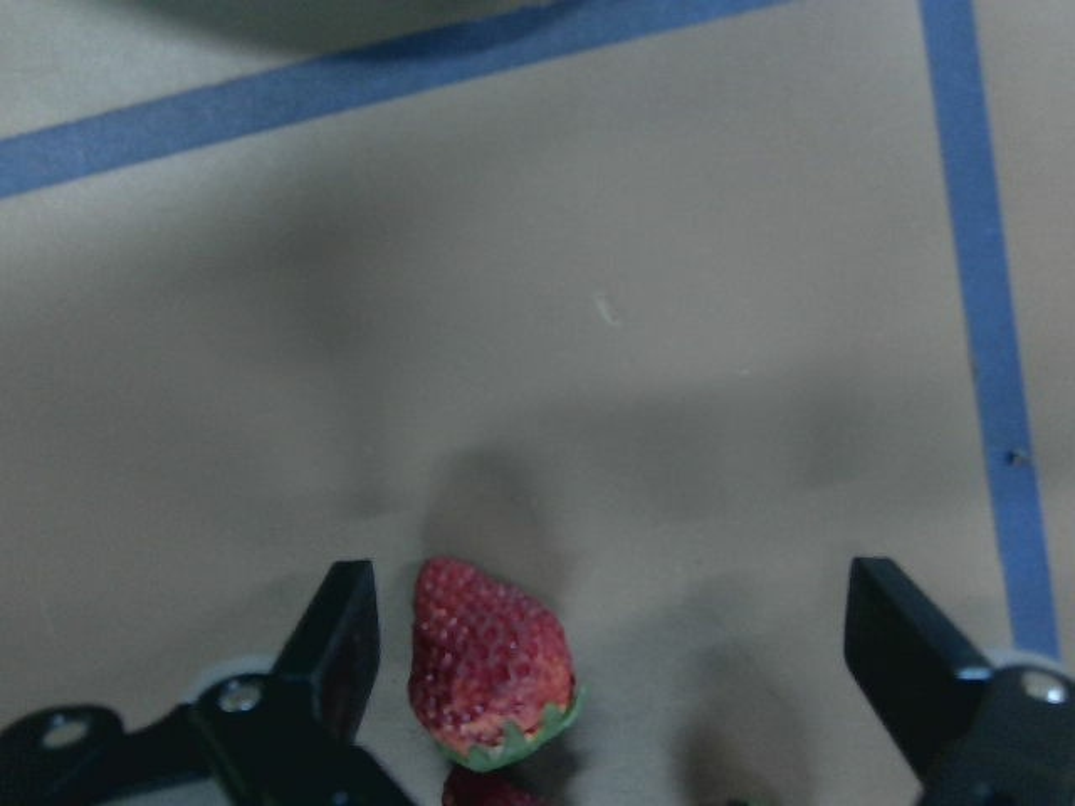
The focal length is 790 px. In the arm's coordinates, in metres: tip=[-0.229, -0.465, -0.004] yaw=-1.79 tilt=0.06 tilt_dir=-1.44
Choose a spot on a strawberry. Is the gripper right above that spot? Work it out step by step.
Strawberry: pixel (491, 689)
Going straight down, the gripper lands at: (607, 587)
Offset right in the picture ~ -0.023 m
Offset up in the picture ~ -0.006 m
Picture right, in the arm's axes = (cos(yaw), sin(yaw)) = (cos(-1.79), sin(-1.79)) = (-0.217, -0.976)
Picture up, in the arm's axes = (-sin(yaw), cos(yaw)) = (0.976, -0.217)
Move = offset right * picture right + offset up * picture up = -0.023 * (-0.217, -0.976) + (-0.006) * (0.976, -0.217) = (-0.001, 0.024) m
Target = tip + move = (-0.229, -0.465) + (-0.001, 0.024) = (-0.230, -0.441) m
Distance to move = sqrt((-0.001)**2 + 0.024**2) = 0.024 m
Lined up (within 0.02 m)? 0.024 >= 0.02, so no
